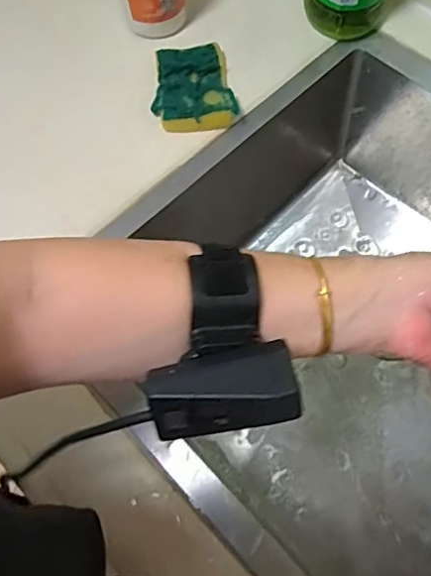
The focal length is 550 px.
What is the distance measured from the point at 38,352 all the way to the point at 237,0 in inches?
18.62

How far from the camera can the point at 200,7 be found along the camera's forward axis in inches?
23.10

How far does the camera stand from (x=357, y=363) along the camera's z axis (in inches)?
24.47

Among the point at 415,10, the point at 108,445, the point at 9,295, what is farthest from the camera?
the point at 415,10

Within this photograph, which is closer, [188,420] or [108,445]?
[188,420]

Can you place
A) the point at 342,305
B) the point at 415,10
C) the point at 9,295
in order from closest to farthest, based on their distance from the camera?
the point at 9,295 → the point at 342,305 → the point at 415,10

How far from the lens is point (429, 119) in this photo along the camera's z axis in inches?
21.70

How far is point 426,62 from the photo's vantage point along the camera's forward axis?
552mm

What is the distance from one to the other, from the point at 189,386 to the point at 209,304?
0.041m

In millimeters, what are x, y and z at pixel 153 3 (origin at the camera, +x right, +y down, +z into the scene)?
(-63, -283, 516)

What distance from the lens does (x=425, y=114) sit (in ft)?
1.808

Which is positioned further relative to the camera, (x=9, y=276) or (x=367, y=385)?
(x=367, y=385)

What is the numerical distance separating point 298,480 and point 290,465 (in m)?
0.015

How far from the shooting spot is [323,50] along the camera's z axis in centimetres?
54.7

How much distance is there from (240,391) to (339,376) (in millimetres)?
373

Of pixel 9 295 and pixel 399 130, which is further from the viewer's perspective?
pixel 399 130

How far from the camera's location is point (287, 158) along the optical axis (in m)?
0.686

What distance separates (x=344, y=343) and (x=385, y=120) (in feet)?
1.281

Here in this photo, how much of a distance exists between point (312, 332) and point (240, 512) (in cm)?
15.4

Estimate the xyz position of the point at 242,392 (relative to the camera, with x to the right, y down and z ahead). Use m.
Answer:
(0.013, 0.045, 0.266)

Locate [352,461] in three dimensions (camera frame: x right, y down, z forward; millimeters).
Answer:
(138, 167, 585)

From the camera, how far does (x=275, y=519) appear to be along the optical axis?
574mm

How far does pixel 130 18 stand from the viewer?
0.545 m
